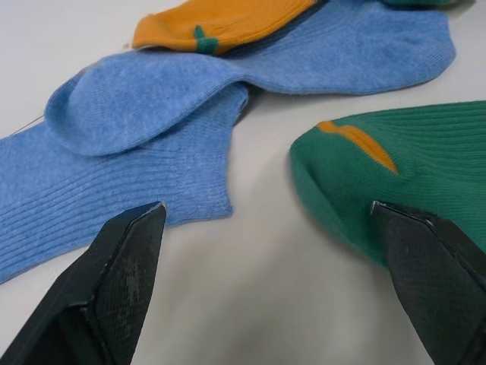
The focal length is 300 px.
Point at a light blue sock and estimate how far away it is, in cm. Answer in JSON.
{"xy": [358, 47], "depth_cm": 15.0}
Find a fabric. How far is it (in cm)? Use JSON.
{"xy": [418, 157], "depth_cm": 11.0}
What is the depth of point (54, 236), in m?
0.117
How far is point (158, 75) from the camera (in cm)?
13.8
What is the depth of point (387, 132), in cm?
12.1
